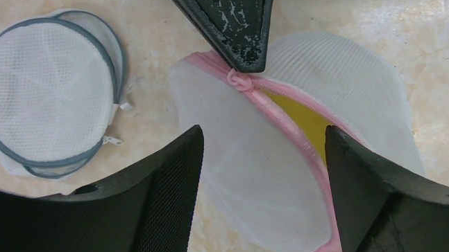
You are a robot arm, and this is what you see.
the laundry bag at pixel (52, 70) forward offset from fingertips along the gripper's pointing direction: 6 inches
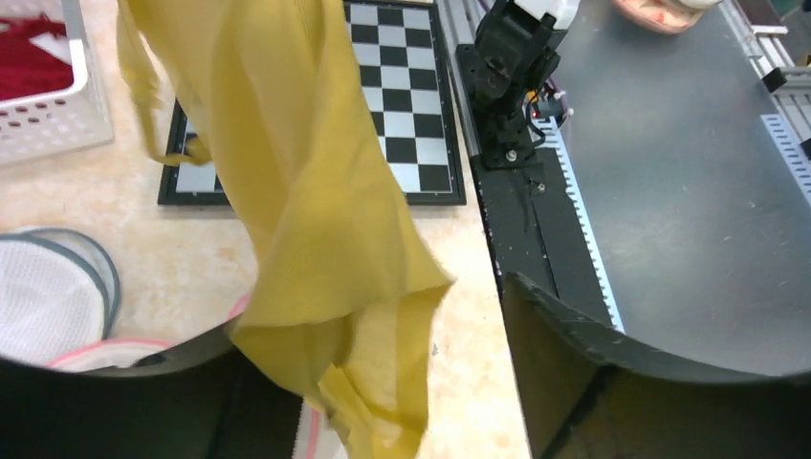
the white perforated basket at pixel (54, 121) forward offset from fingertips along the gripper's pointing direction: 10 inches
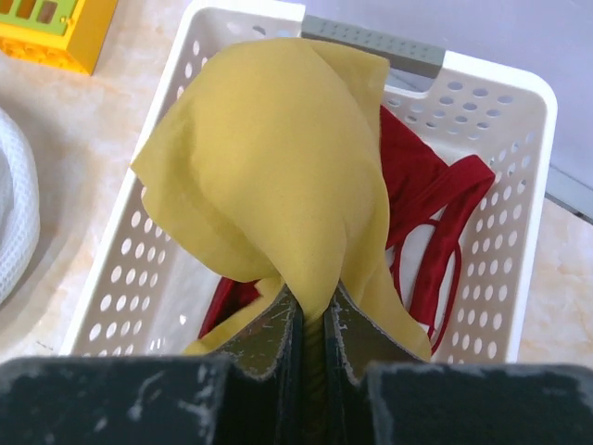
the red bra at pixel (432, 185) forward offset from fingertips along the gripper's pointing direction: 4 inches
